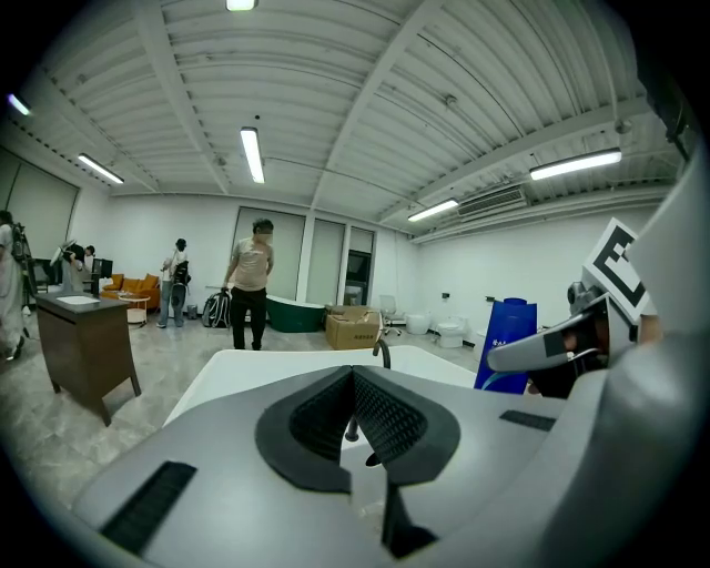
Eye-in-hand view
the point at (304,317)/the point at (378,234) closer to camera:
the point at (304,317)
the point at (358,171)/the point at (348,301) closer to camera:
the point at (358,171)
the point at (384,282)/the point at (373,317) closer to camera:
the point at (373,317)
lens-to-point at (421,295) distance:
464 centimetres
